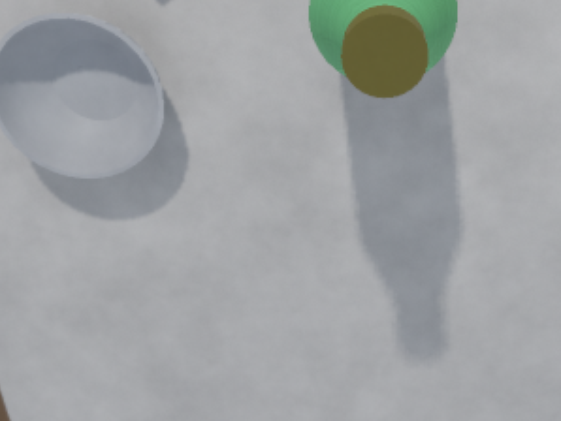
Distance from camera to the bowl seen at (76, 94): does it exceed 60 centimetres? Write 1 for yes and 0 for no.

0

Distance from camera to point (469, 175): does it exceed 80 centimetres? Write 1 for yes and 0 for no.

0

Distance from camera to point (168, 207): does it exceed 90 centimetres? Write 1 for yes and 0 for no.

0

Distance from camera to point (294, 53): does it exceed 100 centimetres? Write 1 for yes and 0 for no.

0

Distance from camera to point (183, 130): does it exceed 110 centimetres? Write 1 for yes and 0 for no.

0

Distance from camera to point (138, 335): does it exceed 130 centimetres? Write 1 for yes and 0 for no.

0

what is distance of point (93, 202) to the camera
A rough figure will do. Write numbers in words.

Fifty-two centimetres.

